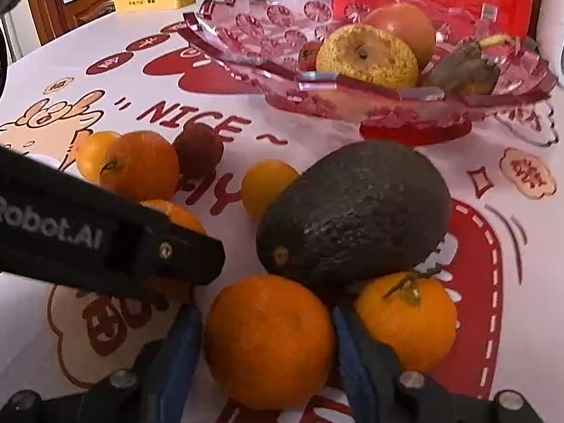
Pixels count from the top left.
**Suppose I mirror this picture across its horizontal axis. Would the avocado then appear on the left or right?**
right

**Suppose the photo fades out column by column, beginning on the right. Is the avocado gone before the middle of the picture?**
yes

